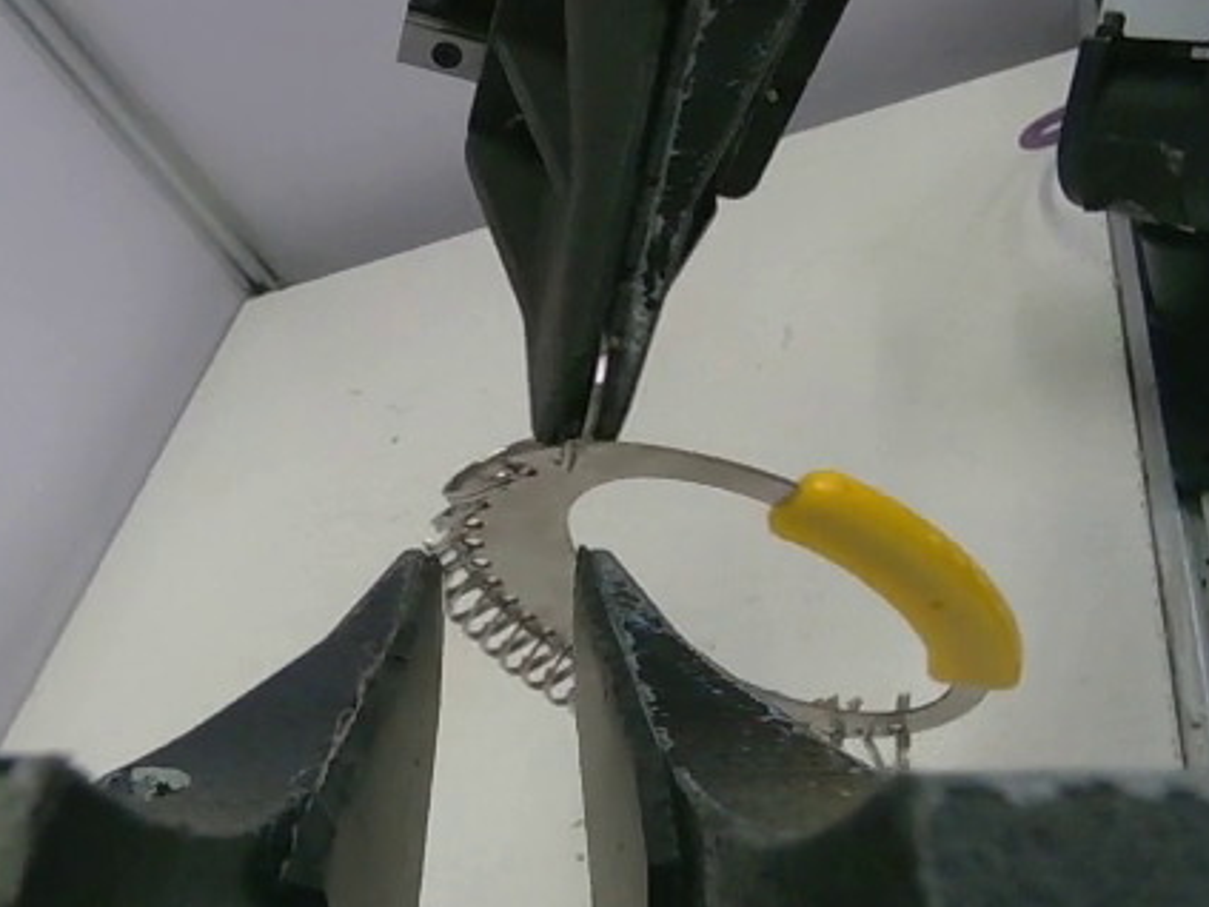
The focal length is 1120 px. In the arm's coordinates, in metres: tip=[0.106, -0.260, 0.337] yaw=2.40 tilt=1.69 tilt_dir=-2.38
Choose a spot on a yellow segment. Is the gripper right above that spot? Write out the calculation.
Yellow segment: pixel (836, 514)
Where the gripper would land: below the picture
Gap right in the picture ≈ 0.038 m
Gap up in the picture ≈ 0.020 m
Picture right, in the arm's axes = (cos(yaw), sin(yaw)) = (cos(2.40), sin(2.40)) = (-0.737, 0.675)
Picture up, in the arm's axes = (-sin(yaw), cos(yaw)) = (-0.675, -0.737)
Move = gap right · picture right + gap up · picture up = 0.038 · (-0.737, 0.675) + 0.020 · (-0.675, -0.737) = (-0.042, 0.011) m
Target = tip + move = (0.106, -0.260) + (-0.042, 0.011) = (0.064, -0.249) m
Length of the move = √((-0.042)² + 0.011²) = 0.043 m
Lined up (within 0.02 m)? 0.043 ≥ 0.02, so no
